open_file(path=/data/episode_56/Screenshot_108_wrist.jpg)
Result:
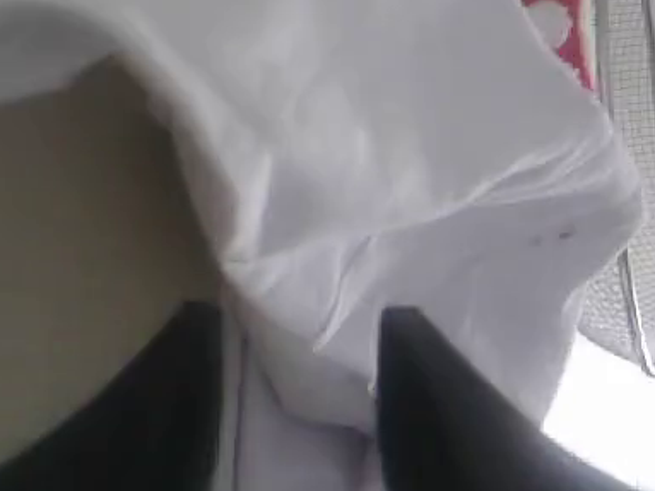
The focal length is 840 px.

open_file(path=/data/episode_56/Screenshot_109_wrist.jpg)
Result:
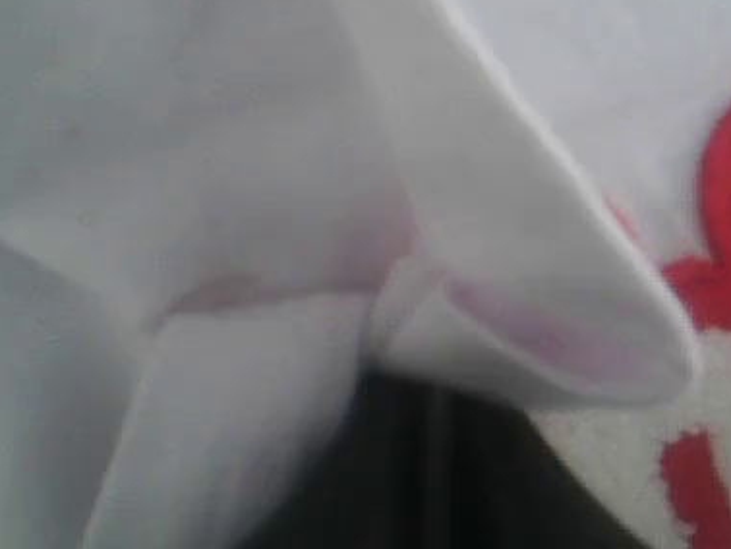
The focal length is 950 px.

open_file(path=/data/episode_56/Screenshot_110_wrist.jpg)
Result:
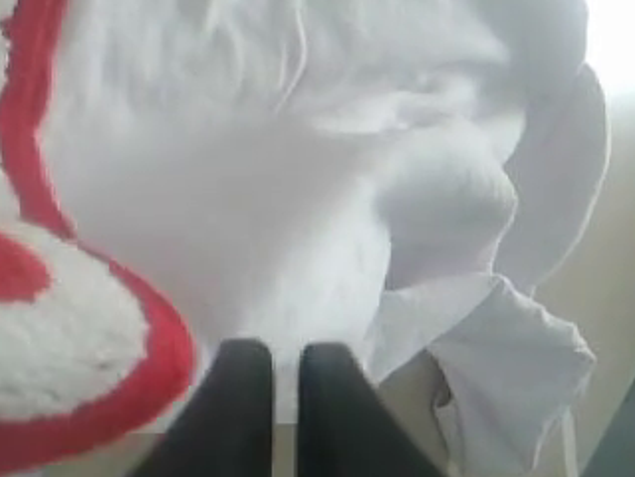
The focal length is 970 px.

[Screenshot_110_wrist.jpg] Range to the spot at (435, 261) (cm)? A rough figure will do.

34 centimeters

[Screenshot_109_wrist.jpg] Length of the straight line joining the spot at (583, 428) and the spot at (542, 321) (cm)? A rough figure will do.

2 centimeters

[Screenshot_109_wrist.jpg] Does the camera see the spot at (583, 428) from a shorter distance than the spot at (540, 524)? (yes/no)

no

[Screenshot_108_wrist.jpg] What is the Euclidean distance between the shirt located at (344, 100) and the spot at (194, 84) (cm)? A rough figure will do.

4 centimeters

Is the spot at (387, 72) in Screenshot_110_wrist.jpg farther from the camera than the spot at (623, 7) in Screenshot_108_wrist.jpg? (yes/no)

no

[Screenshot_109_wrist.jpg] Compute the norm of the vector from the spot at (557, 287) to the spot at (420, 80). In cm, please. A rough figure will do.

4 centimeters

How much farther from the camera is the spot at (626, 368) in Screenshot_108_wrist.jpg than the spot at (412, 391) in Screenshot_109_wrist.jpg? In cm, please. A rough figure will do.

71 centimeters

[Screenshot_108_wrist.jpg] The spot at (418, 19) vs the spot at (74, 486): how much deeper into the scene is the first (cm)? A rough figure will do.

11 centimeters

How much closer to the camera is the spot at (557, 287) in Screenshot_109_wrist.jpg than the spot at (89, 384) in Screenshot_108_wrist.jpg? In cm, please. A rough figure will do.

7 centimeters

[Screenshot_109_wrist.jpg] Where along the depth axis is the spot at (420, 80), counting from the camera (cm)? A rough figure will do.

13 centimeters

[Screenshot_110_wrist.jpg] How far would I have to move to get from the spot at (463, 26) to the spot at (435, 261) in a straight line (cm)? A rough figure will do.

11 centimeters

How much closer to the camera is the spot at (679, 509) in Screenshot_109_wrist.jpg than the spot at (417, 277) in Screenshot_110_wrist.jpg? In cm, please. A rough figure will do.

19 centimeters

